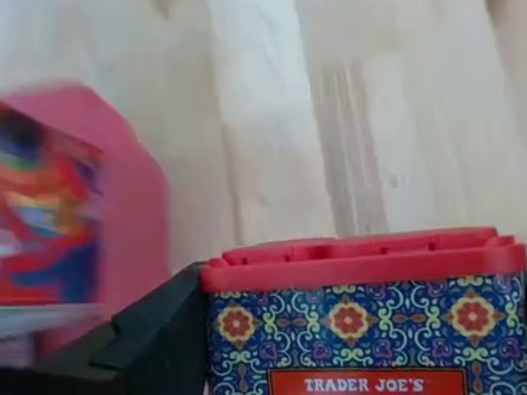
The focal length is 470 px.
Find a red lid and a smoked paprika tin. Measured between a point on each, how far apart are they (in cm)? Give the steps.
Red lid: pixel (420, 256), depth ≈ 8.3 cm
Smoked paprika tin: pixel (369, 328), depth ≈ 8.4 cm
Offset across the image ≈ 1.6 cm
Depth offset = 8.4 - 8.3 = 0.1 cm
Straight-line distance = √(offset across the image² + depth offset²) = √(1.6² + 0.1²) = 1.6 cm
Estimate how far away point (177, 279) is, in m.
0.094
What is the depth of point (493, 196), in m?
0.209
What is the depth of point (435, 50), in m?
0.227
